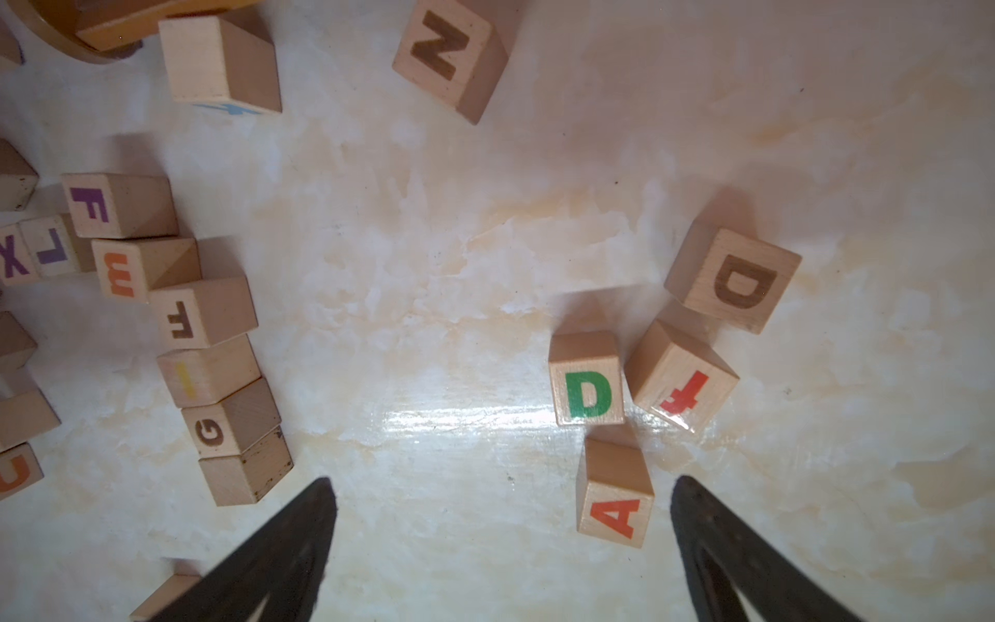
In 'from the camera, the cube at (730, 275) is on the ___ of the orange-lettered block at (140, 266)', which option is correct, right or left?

right

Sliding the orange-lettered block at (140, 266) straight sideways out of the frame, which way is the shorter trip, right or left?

left

